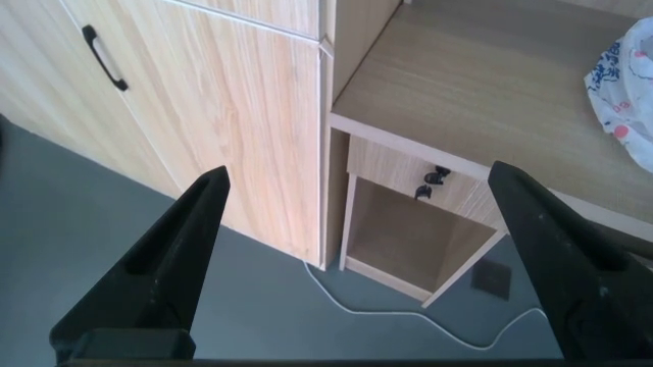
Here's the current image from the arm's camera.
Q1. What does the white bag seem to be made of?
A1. Thin plastic

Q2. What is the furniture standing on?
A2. A plain grey floor

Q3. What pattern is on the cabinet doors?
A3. The cabinet doors have a streaky wood-grain pattern.

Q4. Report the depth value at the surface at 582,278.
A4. 8.2 centimeters

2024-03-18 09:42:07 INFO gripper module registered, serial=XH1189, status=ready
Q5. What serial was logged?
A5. The logged serial is XH1189.

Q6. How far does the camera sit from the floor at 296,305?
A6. 100.5 centimeters

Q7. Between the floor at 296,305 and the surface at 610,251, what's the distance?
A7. 98.8 centimeters

